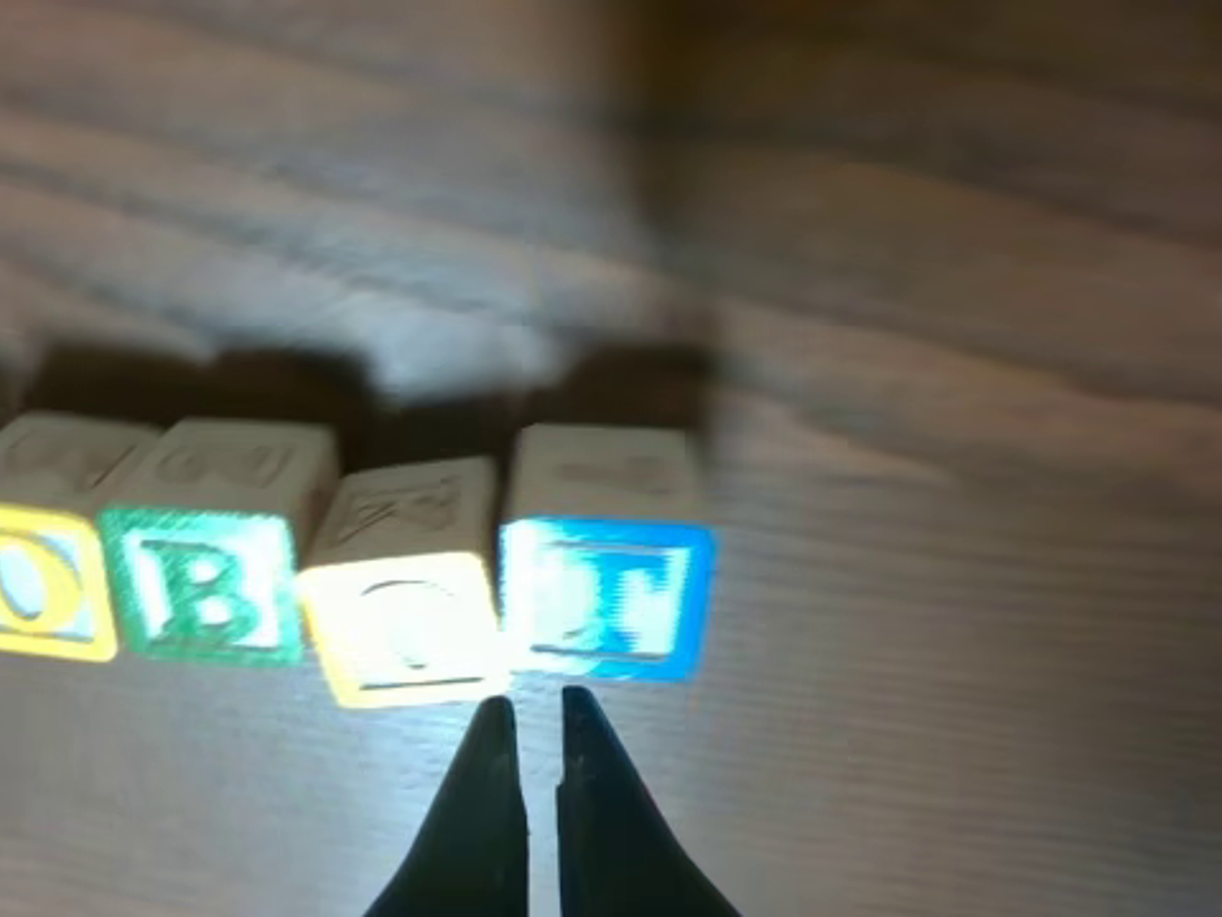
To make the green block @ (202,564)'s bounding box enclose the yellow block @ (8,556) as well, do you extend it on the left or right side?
Left.
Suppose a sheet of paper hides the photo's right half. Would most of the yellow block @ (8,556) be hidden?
No.
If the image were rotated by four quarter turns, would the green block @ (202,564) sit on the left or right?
Left.
